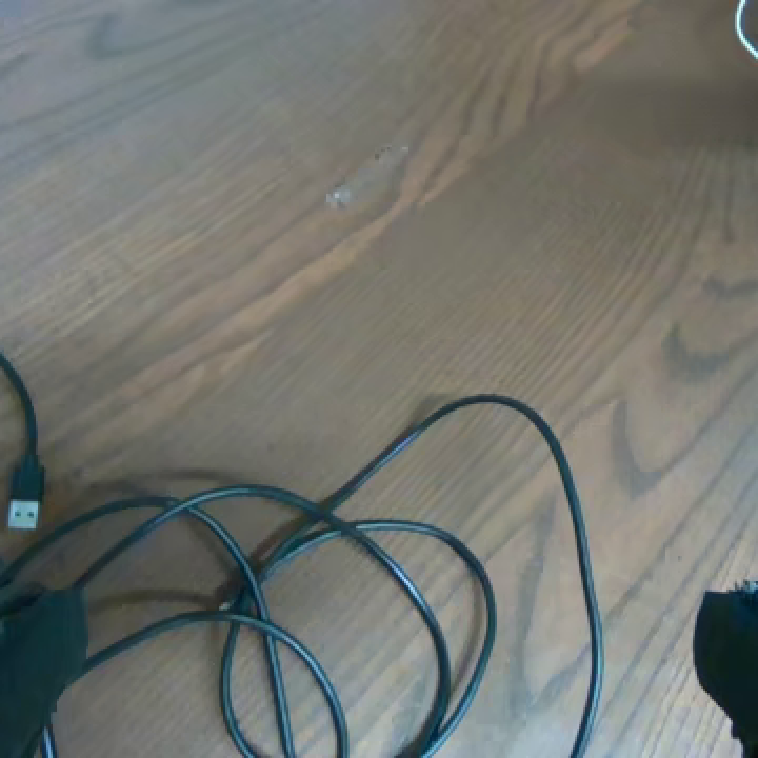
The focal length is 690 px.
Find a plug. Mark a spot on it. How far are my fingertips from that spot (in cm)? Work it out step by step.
Where the fingertips would meet: at (389, 622), depth: about 9.5 cm
Plug: at (28, 476), depth: about 32.5 cm
Ahead = object depth - fingertip depth = 32.5 - 9.5 = 23.0 cm
Right of the fingertips: about -17.5 cm
Down from the fingertips: about 1.2 cm
Distance = sqrt(ahead^2 + right^2 + down^2) = sqrt(23.0^2 + (-17.5)^2 + 1.2^2) = 28.9 cm
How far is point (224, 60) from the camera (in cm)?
50.9
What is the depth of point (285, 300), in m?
0.410
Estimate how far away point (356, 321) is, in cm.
41.1
